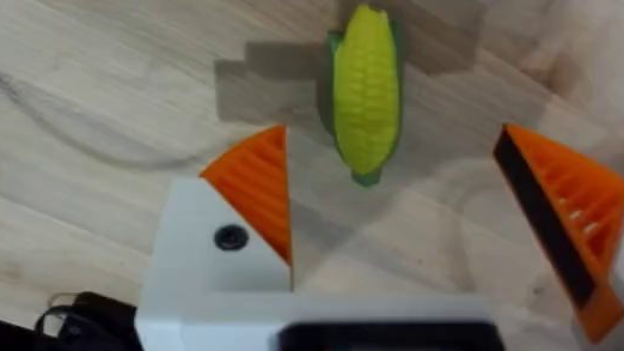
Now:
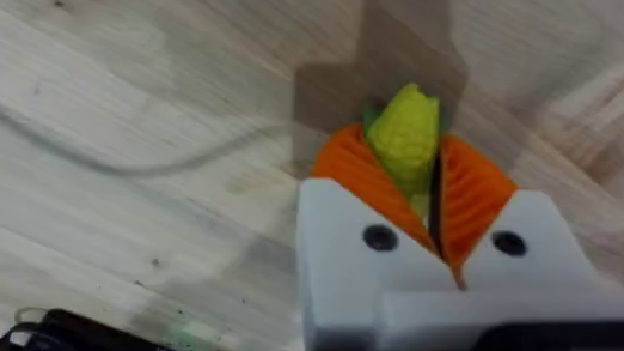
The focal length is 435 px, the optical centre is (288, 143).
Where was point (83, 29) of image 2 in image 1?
[91, 4]
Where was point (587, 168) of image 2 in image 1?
[545, 81]
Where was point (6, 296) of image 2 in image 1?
[38, 282]
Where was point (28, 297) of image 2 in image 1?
[58, 282]
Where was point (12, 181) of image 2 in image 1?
[38, 158]
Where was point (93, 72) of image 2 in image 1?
[102, 42]
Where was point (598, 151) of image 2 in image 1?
[550, 61]
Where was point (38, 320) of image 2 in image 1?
[69, 303]
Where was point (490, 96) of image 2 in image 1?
[442, 20]
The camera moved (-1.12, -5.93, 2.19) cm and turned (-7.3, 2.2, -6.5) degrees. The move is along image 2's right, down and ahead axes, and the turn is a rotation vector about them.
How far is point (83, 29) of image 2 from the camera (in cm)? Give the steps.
Same point in image 1: (91, 4)
Lens distortion: small
Without the rotation = (91, 4) rotated by (7.3, -2.2, 6.5) degrees = (81, -88)
Shift in y = -88 − 29 = -117 px
Pixels from centre = -88 − 143 = -231 px
Depth = (focal length × move down − pixels from centre × move ahead) ÷ shift = (435 × (-5.93) − (-231) × 2.19) ÷ (-117) = (-2579.55 − (-505.89)) ÷ (-117) = -2073.66 ÷ (-117) = 17.7 cm
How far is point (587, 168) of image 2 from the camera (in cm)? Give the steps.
Same point in image 1: (545, 81)
Lens distortion: small
Without the rotation = (545, 81) rotated by (7.3, -2.2, 6.5) degrees = (537, 54)
Shift in y = 54 − 168 = -114 px
Pixels from centre = 54 − 143 = -89 px
Depth = (focal length × move down − pixels from centre × move ahead) ÷ shift = (435 × (-5.93) − (-89) × 2.19) ÷ (-114) = (-2579.55 − (-194.91)) ÷ (-114) = -2384.64 ÷ (-114) = 20.9 cm
